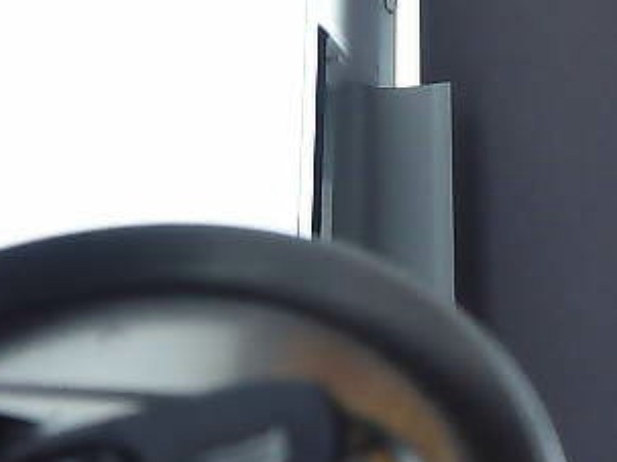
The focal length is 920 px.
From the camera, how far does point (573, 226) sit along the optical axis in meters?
0.550

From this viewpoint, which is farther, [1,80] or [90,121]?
[90,121]

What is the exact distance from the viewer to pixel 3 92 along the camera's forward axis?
28.2cm

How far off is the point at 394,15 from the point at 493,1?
77mm

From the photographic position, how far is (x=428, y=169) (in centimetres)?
56.8

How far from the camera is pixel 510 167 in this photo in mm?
578

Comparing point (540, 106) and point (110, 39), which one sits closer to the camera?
point (110, 39)

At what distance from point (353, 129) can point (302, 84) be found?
7.5 centimetres

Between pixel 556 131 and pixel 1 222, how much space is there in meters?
0.388

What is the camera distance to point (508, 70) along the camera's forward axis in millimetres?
598

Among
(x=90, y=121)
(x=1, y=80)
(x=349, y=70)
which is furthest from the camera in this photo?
(x=349, y=70)

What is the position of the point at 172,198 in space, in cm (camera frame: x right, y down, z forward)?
(-5.4, -1.3, 36.8)

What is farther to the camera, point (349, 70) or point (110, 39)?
point (349, 70)

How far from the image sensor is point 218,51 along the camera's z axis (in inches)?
16.47

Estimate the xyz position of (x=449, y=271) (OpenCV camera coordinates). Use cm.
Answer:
(8.3, 2.4, 54.5)

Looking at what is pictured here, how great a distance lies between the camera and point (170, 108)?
1.223 feet

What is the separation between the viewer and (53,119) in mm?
304

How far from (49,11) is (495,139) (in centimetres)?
34.7

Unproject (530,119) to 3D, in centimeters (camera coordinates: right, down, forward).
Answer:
(14.0, -7.1, 58.2)

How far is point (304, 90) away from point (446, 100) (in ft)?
0.381

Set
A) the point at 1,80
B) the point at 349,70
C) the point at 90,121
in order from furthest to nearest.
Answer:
the point at 349,70 → the point at 90,121 → the point at 1,80

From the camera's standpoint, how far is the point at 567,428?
517 millimetres

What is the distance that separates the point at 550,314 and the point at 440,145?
12.2 cm
